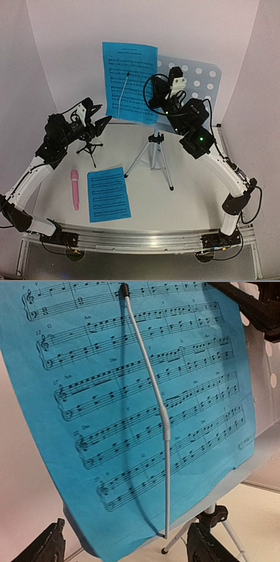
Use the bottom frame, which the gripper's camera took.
Operator: Gripper pointing at the page at (x=121, y=393) with under 3.4 cm of offset from its axis? Answer yes or no.
Robot: no
Operator: Is the page at (x=121, y=393) still farther away than 3 cm along the line the tool tip is pointing? Answer yes or no.
Robot: yes
